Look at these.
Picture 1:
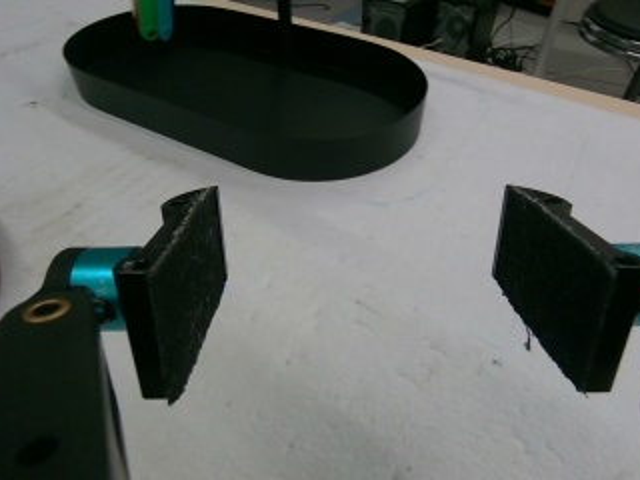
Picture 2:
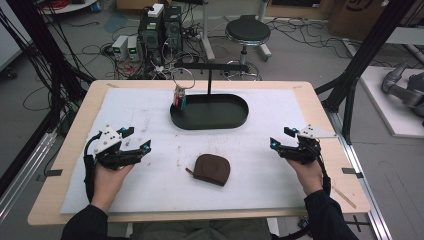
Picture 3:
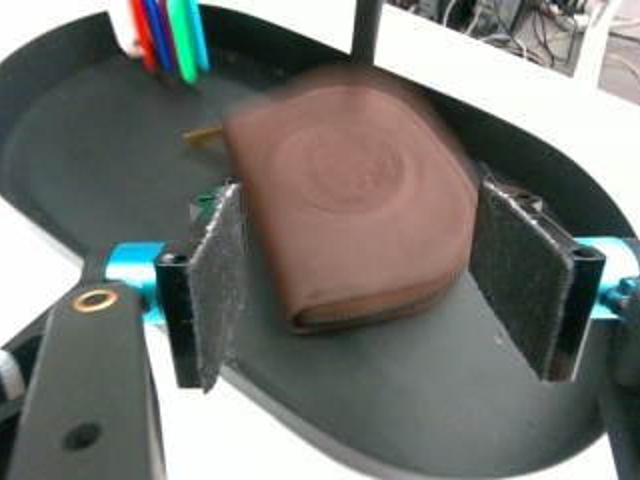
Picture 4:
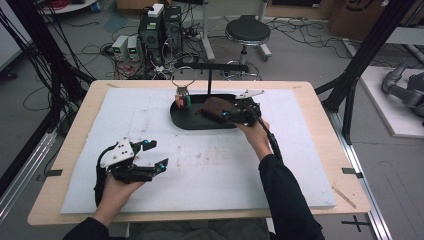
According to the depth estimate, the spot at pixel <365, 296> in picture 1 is 0.20 meters from the camera.
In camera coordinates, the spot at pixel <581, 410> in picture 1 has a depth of 0.16 meters.
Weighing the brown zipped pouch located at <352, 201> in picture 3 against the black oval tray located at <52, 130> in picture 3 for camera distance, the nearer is the brown zipped pouch.
